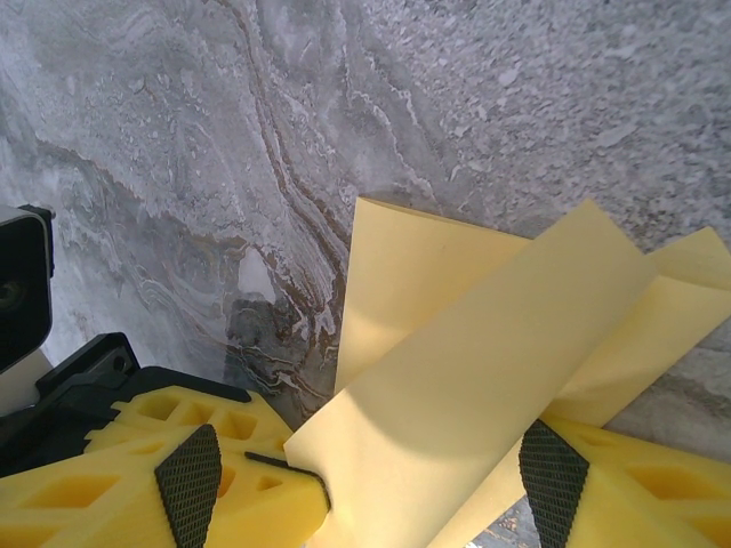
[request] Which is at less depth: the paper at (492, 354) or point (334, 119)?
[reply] paper at (492, 354)
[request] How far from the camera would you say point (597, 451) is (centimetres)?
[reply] 7.3
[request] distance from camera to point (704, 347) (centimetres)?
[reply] 7.2
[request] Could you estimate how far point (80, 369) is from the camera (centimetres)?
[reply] 16.0
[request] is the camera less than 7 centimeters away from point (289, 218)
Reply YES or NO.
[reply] NO
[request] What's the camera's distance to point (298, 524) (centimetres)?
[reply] 11.9
